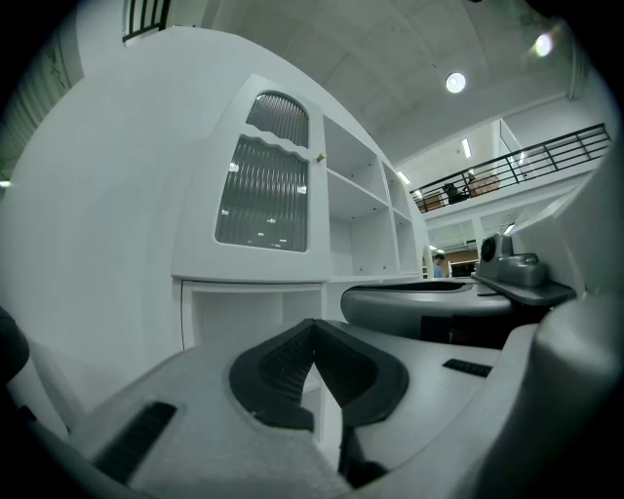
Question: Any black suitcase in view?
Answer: no

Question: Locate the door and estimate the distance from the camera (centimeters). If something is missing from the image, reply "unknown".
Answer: (262, 195), 27.7 cm

